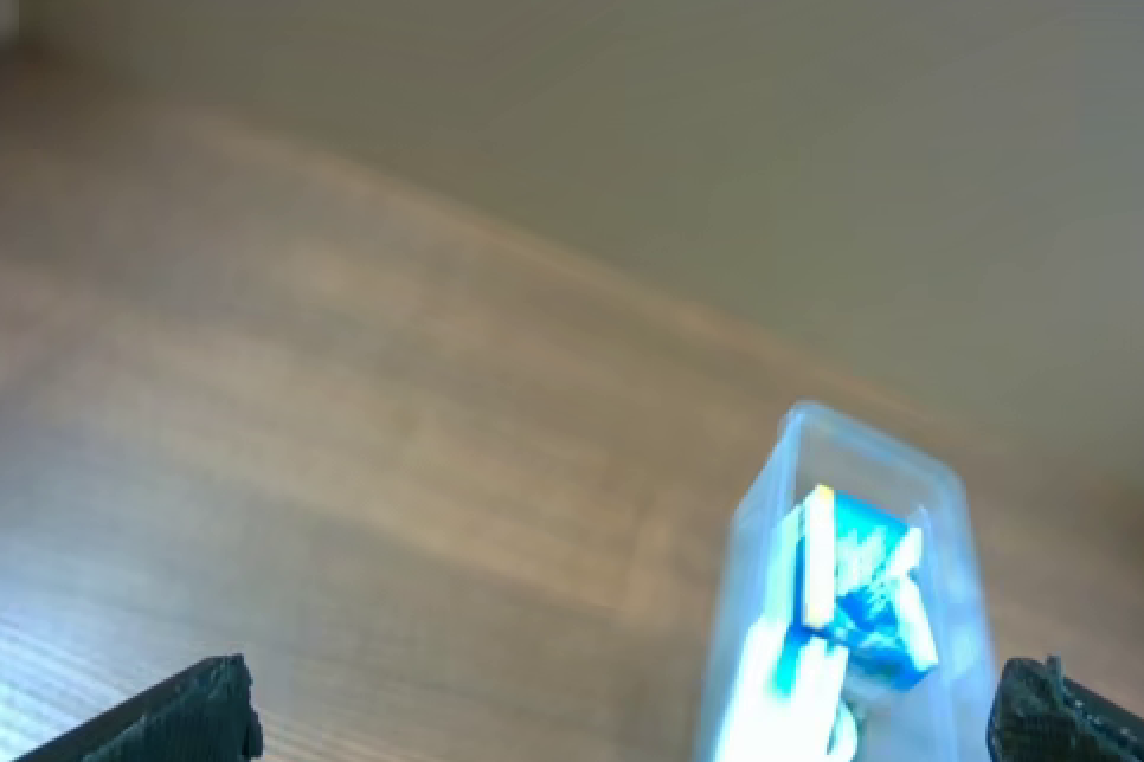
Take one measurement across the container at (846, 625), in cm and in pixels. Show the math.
Physical size ≈ 16.1 cm
Opposite edges: (714, 625), (986, 625)
Size in the image = 986 - 714 = 272 px
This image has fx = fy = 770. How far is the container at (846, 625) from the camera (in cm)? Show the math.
Distance from the camera = focal length · physical size / size in the image = 770 · 16.1 / 272 = 45.6 cm
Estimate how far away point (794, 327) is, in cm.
75.7
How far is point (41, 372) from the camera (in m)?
0.43
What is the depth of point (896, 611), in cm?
45.3
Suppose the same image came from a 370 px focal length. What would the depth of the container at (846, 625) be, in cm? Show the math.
Distance from the camera = focal length · physical size / size in the image = 370 · 16.1 / 272 = 21.9 cm
